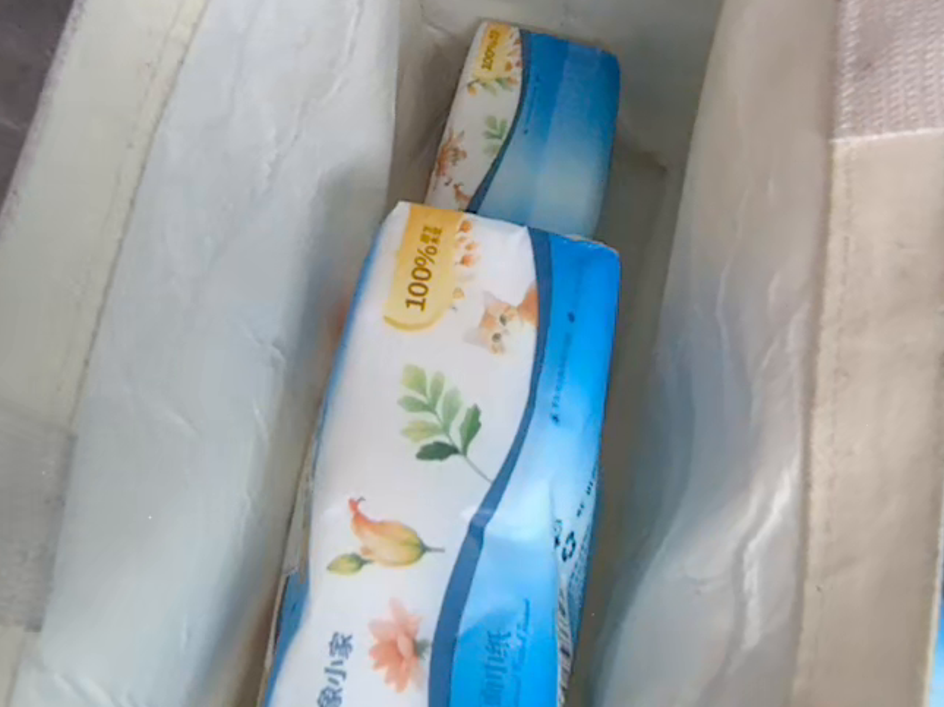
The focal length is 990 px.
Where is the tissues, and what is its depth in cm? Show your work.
Pixel: (445, 510)
Endpoints: (309, 498), (590, 545)
Apparent size = √((590 − 309)² + (545 − 498)²) = 285 px
Actual size ≈ 6.8 cm
Distance = focal length × actual size / apparent size = 990 × 6.8 / 285 = 23.6 cm
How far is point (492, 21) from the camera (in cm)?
44.3
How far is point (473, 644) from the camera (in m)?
0.223
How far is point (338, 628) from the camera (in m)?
0.223
